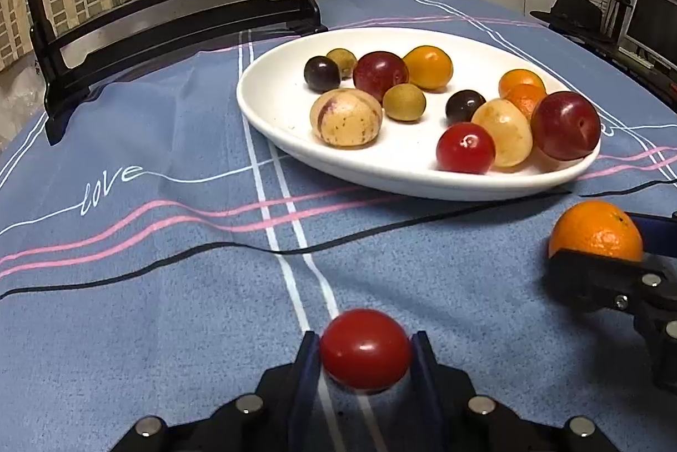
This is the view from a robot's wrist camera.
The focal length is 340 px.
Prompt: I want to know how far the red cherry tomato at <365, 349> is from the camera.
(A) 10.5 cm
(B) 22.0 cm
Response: A

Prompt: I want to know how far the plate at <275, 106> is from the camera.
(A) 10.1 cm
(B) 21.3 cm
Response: B

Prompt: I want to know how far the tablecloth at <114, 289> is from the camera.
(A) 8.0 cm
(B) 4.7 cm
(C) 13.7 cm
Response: C

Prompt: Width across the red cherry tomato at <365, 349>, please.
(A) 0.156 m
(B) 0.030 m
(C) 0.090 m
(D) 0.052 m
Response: B

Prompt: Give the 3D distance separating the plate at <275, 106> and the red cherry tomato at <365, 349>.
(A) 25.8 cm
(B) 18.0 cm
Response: B

